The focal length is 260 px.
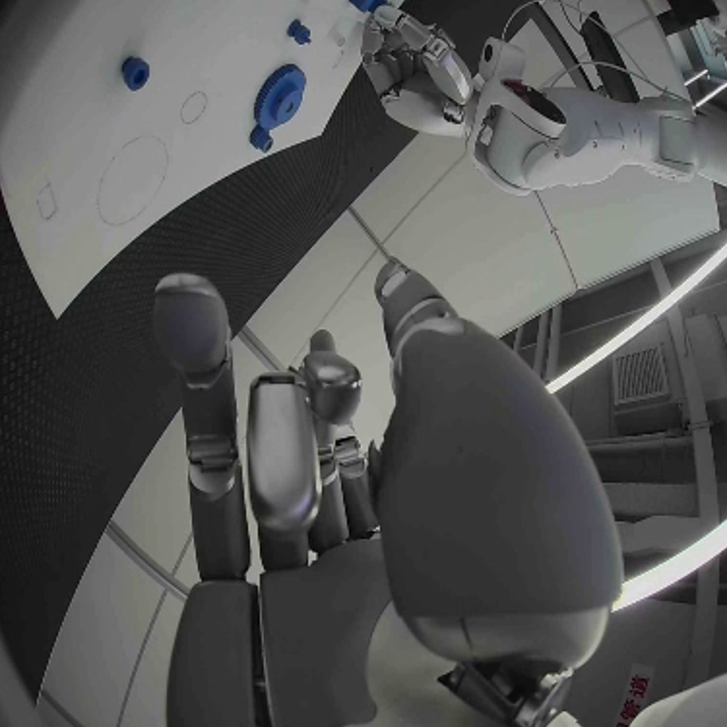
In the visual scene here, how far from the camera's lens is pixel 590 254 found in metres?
1.070

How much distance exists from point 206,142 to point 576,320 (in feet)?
13.393

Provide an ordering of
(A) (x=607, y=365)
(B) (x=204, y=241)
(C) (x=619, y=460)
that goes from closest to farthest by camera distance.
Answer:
1. (B) (x=204, y=241)
2. (C) (x=619, y=460)
3. (A) (x=607, y=365)

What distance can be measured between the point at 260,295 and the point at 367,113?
531mm

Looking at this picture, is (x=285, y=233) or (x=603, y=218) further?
(x=603, y=218)

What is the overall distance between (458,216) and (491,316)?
528 mm

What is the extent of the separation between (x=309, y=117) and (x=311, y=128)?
1.09 inches

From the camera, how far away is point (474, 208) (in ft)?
4.095

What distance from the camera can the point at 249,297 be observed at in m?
0.699

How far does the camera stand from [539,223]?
1137mm

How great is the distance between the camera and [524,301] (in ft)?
4.448

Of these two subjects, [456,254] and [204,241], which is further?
[456,254]

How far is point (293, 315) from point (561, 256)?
59.21 inches

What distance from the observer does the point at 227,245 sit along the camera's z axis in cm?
38.2

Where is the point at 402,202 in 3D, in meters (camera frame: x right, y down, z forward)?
(0.203, -0.727, 1.358)

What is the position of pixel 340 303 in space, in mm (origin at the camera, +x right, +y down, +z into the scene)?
(-130, -267, 1439)

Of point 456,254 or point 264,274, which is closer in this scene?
point 264,274

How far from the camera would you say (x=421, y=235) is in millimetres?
1398

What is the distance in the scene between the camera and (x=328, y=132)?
401 mm

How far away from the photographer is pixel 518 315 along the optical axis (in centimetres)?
139.8

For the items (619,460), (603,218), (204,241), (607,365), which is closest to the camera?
(204,241)

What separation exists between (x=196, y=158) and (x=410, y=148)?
1.368m

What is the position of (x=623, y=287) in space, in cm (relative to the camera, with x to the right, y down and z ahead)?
(329.3, -86.1, 224.7)
